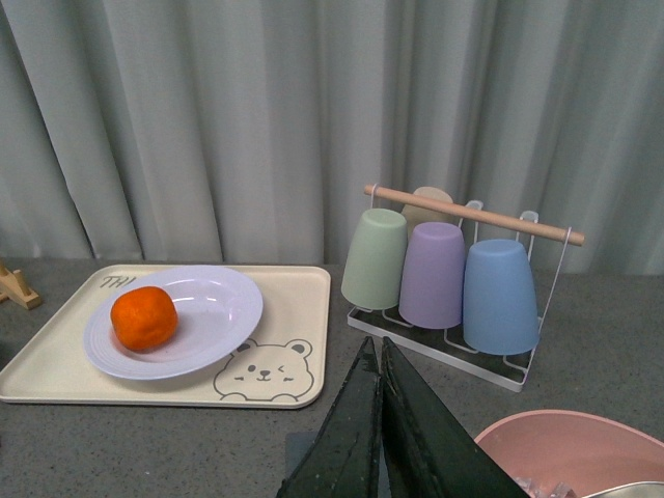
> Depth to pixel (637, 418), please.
about 43.4 cm
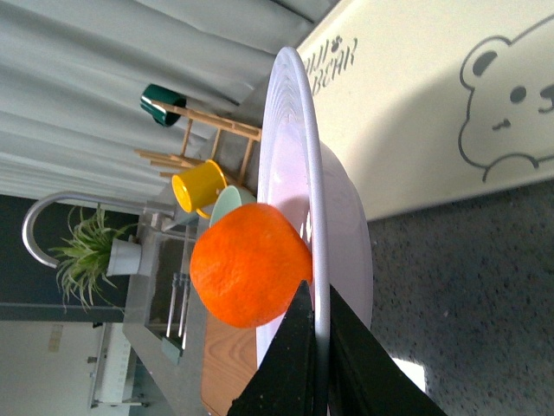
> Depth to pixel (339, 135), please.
about 36.5 cm
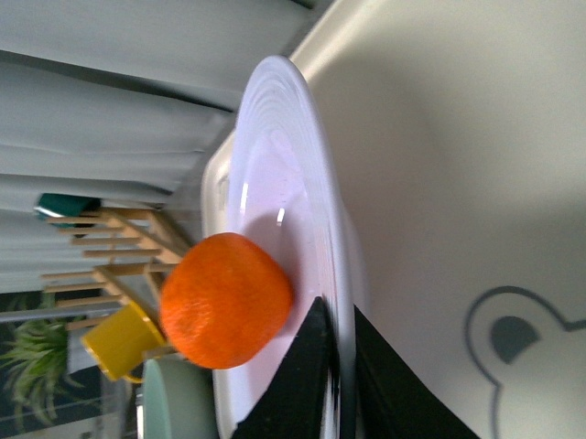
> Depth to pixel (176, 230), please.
about 49.3 cm
